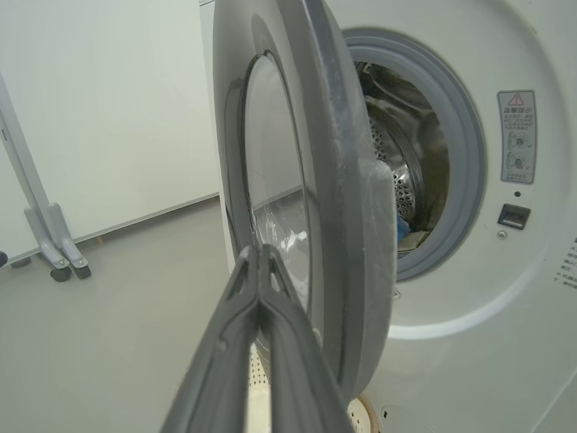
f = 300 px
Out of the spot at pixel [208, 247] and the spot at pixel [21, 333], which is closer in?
spot at pixel [21, 333]

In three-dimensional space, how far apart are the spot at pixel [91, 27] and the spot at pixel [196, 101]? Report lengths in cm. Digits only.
43.1

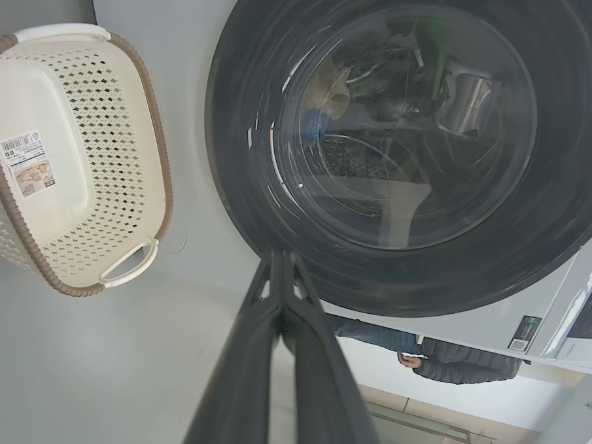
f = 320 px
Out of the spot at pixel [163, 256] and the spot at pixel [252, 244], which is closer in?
spot at pixel [252, 244]

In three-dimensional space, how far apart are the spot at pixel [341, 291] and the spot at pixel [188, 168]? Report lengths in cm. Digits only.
29.5

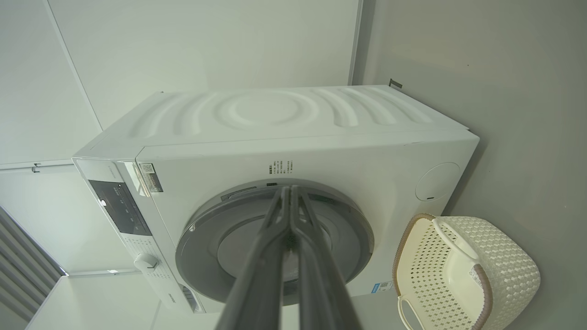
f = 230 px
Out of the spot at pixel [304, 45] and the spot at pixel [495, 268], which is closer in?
spot at pixel [495, 268]

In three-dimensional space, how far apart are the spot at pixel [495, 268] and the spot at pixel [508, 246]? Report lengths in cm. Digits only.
6.4

